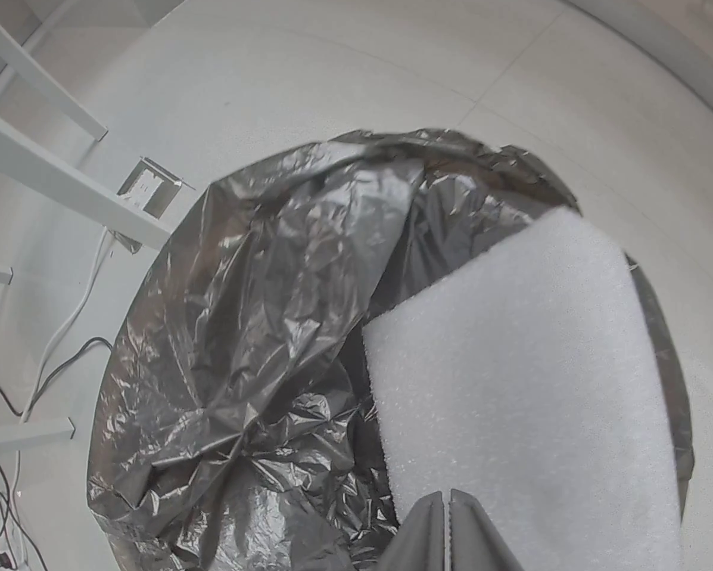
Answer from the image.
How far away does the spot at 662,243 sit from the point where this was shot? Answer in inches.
Roughly 12.0 in from the viewpoint.
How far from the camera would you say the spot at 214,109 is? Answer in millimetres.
Depth: 451 mm.
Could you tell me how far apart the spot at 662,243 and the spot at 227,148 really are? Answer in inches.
The distance is about 25.0 in.
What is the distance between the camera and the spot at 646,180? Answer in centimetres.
Its depth is about 33.2 cm.
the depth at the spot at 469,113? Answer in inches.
Roughly 15.3 in from the viewpoint.
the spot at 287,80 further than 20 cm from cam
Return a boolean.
True
